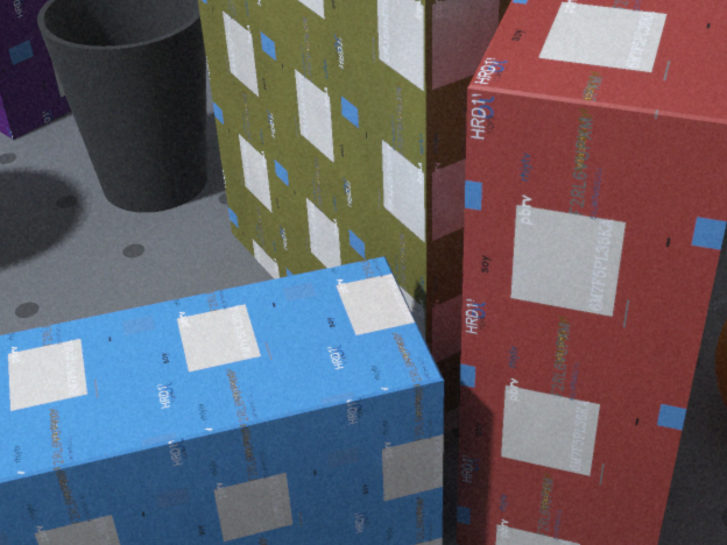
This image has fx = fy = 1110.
Q1. Say which is nearer to the lens: the cup at pixel [134, 86] or the box at pixel [178, 434].
A1. Going with the box.

Q2. Could you work out the distance between the spot at [50, 328] and the cup at pixel [134, 86]?
A2. Looks like 18.9 cm.

Q3. How far is the spot at [46, 316] beyond the spot at [555, 330] as seen from the camera?
A3. Depth difference is 18.9 cm.

Q4. Of the spot at [50, 328] and the spot at [489, 141], which is a longer way from the camera?
A4. I'd go with the spot at [50, 328].

